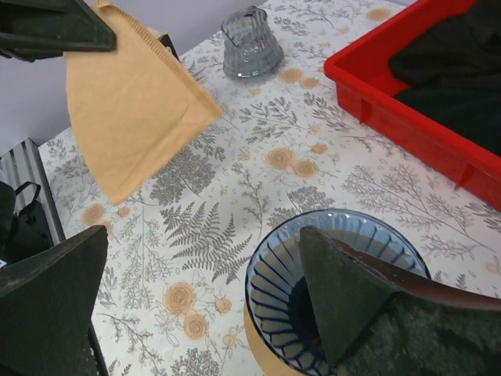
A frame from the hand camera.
When the filter near (131, 110) and the dripper near (284, 290) are compared by distance to the fingertips, the closer is the dripper.
